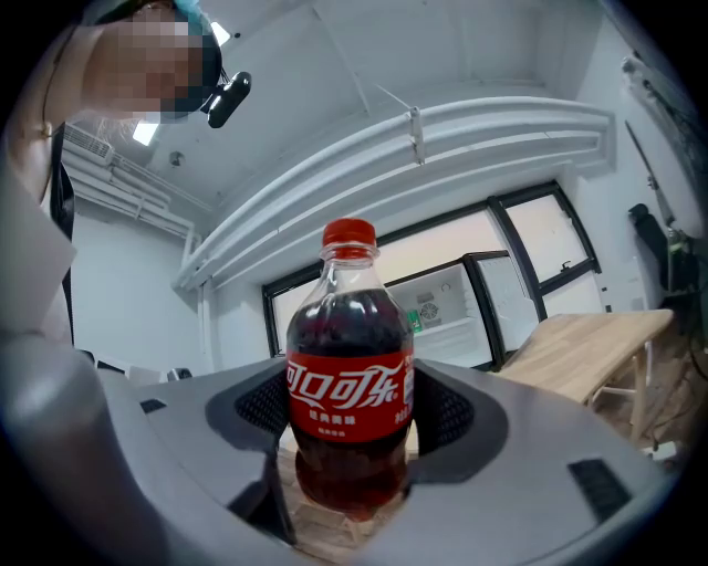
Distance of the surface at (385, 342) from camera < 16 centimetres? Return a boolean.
true

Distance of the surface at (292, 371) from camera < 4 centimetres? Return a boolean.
false

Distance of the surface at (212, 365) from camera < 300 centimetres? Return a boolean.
true

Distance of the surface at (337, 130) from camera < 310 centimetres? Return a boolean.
true

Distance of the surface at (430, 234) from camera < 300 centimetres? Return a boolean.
true

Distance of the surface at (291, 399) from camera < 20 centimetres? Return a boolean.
true

